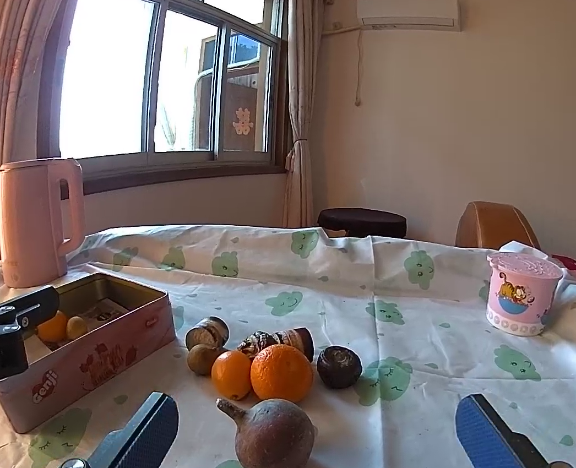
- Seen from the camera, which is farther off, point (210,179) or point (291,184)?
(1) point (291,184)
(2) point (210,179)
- (1)
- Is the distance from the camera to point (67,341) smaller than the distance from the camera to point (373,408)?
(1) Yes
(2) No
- (2)
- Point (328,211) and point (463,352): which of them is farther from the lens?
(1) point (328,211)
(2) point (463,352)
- (1)
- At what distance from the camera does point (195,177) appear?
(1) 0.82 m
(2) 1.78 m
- (2)
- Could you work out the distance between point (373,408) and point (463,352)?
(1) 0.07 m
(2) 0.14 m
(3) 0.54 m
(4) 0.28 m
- (2)
